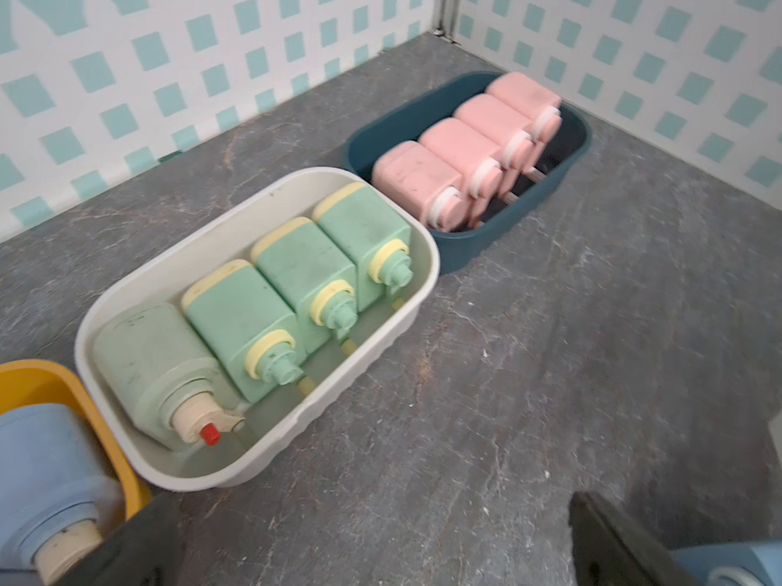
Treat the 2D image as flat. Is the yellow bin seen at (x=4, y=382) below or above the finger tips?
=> Above
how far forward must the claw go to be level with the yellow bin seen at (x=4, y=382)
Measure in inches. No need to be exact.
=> 5 inches
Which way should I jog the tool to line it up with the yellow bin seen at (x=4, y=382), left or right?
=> Left
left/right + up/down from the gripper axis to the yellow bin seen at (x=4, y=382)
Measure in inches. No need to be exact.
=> Left 9 inches, down 3 inches
